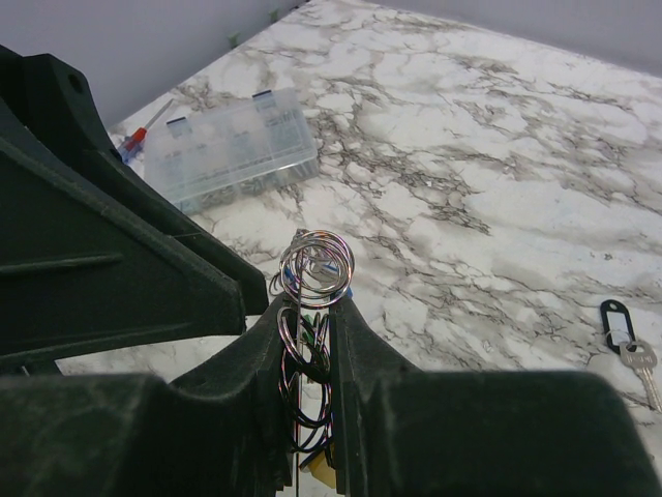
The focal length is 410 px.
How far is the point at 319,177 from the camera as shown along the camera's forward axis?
48.3 cm

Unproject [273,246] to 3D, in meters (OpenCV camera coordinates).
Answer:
(-0.065, -0.005, 0.434)

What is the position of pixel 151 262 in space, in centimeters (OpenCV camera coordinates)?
(-4.8, 0.3, 10.6)

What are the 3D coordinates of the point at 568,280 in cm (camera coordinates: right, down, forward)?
(20.9, 2.6, 35.9)

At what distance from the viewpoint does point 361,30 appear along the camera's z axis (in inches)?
26.27

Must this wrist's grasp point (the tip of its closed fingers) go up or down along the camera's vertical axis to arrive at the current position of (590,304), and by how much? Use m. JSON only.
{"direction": "down", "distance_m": 0.026}

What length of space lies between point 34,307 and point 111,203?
33mm

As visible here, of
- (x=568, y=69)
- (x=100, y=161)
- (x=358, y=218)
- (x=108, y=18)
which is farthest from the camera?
(x=108, y=18)

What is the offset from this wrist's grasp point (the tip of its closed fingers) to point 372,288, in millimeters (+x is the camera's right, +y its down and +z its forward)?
(43, 15, 237)

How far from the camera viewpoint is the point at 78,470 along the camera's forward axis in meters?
0.03

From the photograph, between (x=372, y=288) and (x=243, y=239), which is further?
(x=243, y=239)

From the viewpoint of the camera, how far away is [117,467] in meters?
0.03

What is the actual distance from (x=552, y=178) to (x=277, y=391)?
1.427 ft

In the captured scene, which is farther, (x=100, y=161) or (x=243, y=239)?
(x=243, y=239)

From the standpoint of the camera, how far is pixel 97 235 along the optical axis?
0.10 metres

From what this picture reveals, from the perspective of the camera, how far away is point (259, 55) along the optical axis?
0.67 m

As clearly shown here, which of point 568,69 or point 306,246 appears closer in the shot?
point 306,246

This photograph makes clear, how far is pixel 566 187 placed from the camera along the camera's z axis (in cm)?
41.9

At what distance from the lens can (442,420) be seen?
1.20 inches

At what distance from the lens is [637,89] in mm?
486

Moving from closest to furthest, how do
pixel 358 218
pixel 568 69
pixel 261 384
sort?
pixel 261 384 < pixel 358 218 < pixel 568 69

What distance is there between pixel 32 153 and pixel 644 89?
617 millimetres

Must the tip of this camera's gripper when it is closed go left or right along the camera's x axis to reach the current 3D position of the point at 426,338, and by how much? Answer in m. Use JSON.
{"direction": "right", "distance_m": 0.086}

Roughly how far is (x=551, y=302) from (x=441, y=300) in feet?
0.31

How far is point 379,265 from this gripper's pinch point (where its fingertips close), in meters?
0.26

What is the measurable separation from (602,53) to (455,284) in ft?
1.36
